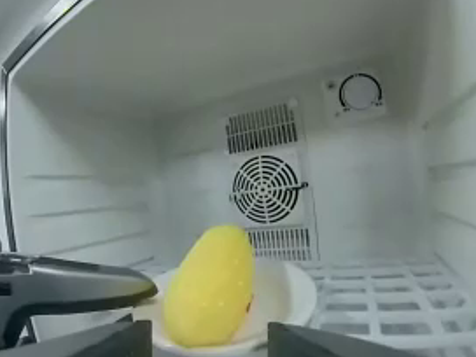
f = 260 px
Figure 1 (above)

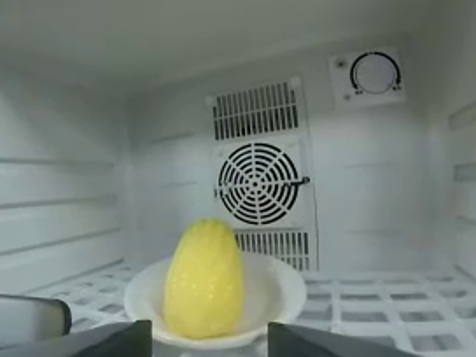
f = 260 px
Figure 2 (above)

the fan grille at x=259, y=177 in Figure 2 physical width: 82 millimeters.
